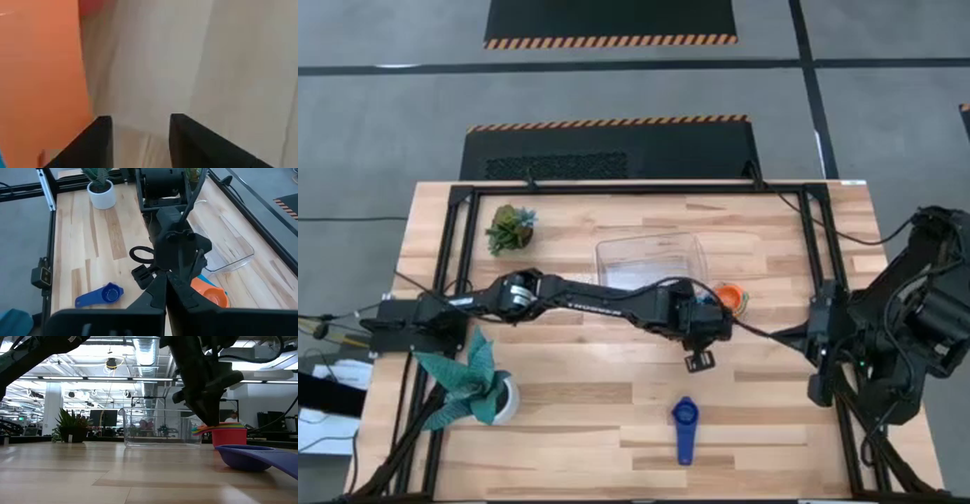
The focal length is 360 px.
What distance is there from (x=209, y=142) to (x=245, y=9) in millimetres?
101

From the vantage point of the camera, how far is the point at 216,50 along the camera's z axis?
6.61 inches

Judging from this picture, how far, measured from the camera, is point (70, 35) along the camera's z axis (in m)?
0.100

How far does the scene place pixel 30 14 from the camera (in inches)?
3.87

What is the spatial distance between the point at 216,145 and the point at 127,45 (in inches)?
3.65

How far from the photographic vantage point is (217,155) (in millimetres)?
79

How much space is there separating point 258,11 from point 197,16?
0.027 meters

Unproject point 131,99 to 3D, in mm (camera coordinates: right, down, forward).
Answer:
(-8, 7, 166)

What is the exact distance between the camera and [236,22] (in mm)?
169

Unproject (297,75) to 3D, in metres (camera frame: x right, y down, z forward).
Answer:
(0.065, -0.004, 0.167)

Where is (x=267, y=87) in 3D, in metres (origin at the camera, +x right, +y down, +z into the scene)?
(0.052, 0.001, 0.167)

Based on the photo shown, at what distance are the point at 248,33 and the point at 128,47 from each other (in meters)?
0.055

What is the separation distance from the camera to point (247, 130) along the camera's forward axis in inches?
6.52

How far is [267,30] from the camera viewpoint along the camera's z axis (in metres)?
0.169

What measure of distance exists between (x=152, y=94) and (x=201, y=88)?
2.2cm

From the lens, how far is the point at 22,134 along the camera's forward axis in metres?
0.104

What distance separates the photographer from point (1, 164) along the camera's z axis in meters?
0.108

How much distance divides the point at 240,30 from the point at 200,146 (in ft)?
0.321
